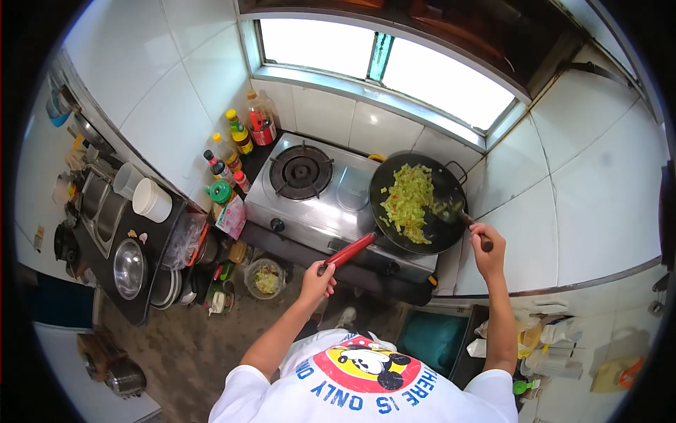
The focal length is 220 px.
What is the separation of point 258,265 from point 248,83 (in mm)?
1011

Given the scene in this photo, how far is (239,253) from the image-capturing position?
3.878 feet

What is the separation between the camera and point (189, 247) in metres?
0.707

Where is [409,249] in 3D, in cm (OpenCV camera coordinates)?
(20.8, 11.1, 67.7)

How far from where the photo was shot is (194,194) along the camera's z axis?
2.151 feet

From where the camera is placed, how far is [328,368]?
0.759ft

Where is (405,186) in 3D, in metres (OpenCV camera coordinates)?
(0.205, -0.096, 0.713)

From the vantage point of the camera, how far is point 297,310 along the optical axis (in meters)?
0.415

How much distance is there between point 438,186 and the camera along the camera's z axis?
2.378 ft

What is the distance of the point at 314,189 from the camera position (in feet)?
2.357

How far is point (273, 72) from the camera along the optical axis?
663 mm

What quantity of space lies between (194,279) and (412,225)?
1.023 meters

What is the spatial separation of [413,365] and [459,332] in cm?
72.7

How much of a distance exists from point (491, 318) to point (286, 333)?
1.413ft

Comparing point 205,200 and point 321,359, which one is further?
point 205,200

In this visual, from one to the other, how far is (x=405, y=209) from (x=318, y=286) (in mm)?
395

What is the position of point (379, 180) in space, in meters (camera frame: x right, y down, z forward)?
(0.109, -0.111, 0.677)

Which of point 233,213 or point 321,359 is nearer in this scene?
point 321,359

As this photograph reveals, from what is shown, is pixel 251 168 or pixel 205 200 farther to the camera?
pixel 251 168

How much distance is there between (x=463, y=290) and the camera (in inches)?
24.09

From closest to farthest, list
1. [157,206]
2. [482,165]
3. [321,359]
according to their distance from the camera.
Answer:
[321,359], [157,206], [482,165]

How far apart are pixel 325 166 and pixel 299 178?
107mm

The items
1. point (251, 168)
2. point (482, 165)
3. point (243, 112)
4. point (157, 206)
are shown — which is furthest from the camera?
point (251, 168)
